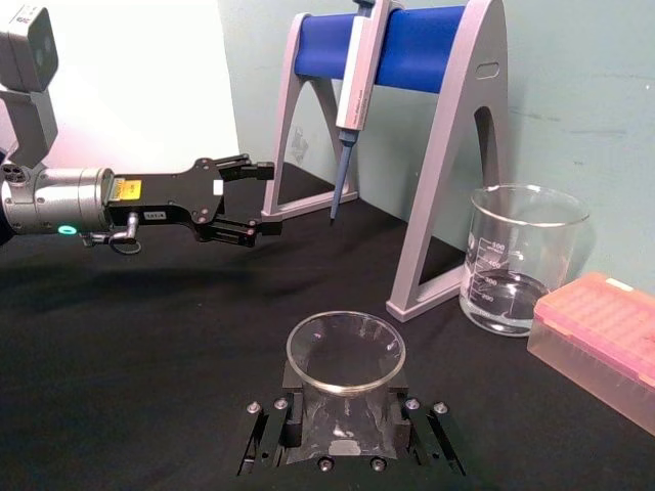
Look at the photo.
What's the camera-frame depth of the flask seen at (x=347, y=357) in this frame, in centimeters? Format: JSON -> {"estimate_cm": 16.9}
